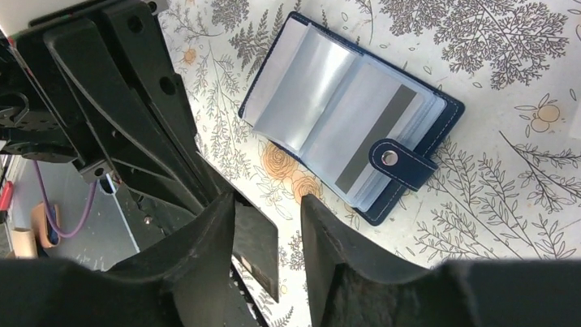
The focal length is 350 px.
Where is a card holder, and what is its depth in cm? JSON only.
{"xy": [396, 148], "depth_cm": 21.7}
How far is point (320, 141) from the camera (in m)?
0.28
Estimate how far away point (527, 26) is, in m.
0.20
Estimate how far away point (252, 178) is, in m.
0.34
